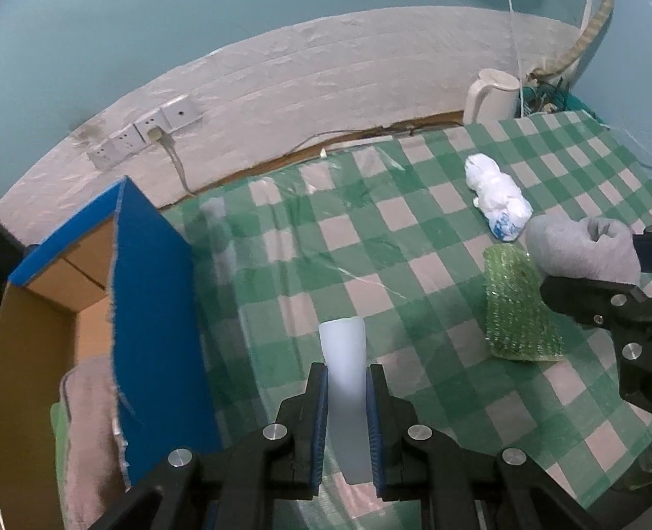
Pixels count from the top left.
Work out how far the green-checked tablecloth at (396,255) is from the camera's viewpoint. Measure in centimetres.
26.9cm
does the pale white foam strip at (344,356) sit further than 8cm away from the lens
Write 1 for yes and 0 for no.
1
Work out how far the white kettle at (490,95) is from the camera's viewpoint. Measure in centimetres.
64.0cm
